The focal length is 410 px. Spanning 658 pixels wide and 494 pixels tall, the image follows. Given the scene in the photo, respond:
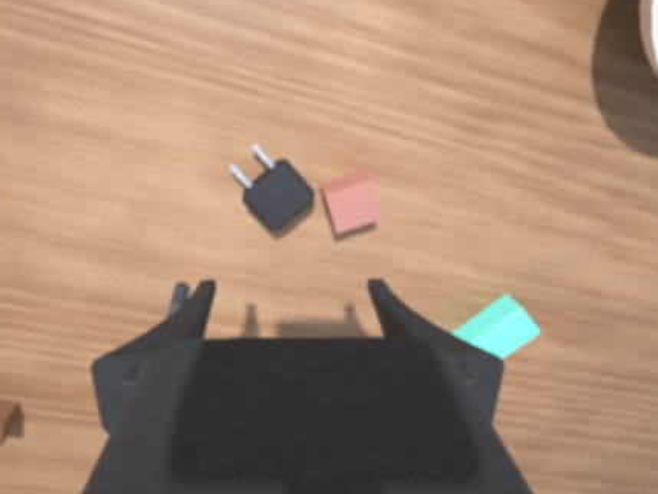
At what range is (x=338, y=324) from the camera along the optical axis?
1.063ft

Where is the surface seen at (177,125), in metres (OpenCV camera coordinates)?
(-0.095, -0.076, 0.238)

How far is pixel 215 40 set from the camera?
22.2 centimetres

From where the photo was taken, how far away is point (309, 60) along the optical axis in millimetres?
237

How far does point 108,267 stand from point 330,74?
198 millimetres

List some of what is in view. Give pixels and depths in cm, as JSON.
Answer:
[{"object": "charger", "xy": [275, 192], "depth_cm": 24.4}, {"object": "block", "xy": [352, 201], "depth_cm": 25.5}]

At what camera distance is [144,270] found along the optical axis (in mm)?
276

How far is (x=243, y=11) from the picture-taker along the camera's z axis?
0.716 feet

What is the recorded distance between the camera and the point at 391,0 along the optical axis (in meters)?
0.231

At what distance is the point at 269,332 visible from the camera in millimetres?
316

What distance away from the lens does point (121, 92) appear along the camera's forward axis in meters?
0.224

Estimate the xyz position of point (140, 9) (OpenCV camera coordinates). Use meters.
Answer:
(-0.106, -0.134, 0.208)
